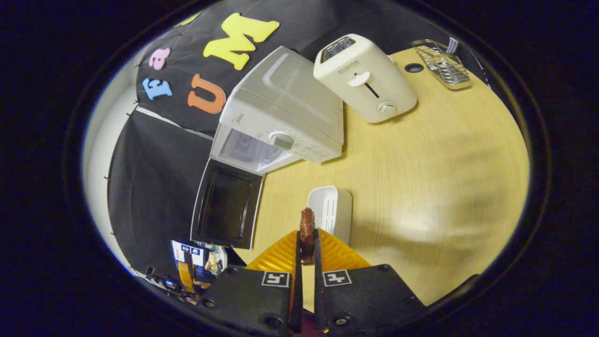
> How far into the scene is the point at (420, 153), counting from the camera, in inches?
~7 in
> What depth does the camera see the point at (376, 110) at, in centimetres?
~22 cm
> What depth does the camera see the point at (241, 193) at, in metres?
~0.52 m
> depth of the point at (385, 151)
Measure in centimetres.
~24 cm
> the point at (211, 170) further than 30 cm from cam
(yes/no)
Yes
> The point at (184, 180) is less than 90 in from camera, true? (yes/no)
Yes
